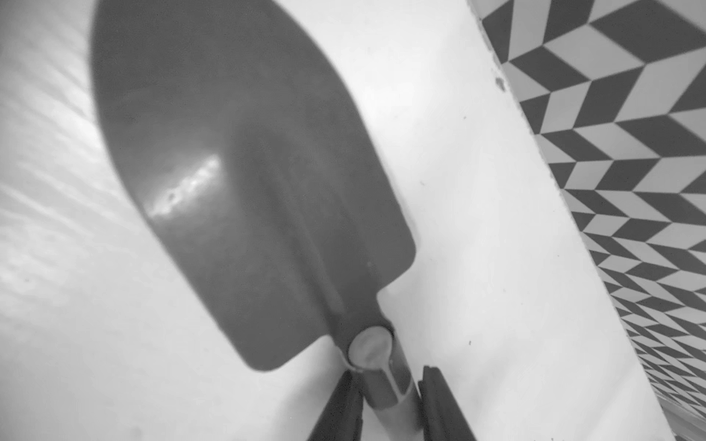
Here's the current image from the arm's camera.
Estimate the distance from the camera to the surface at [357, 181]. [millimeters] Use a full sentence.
In this image, the depth of the surface at [357, 181] is roughly 84 mm.
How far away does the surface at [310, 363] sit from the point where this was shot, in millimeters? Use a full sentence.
From where the picture was taken, the surface at [310, 363] is about 90 mm away.
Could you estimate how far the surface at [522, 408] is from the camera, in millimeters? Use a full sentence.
The z-distance from the camera to the surface at [522, 408] is 174 mm.
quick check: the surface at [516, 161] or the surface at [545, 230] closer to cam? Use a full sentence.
The surface at [516, 161] and the surface at [545, 230] differ in depth, and the closer of them is the surface at [516, 161].
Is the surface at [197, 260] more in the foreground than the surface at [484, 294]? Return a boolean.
True
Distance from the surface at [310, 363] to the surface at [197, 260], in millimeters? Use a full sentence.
In the real scene, the surface at [197, 260] and the surface at [310, 363] are separated by 51 mm, point to point.
